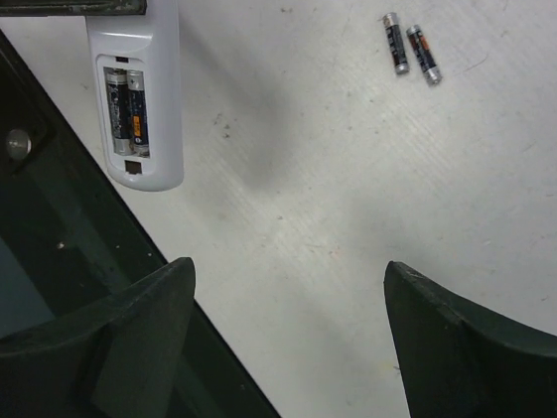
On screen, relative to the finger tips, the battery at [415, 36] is higher.
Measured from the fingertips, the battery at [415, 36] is 21.0 centimetres away.
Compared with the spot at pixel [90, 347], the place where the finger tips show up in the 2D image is higher.
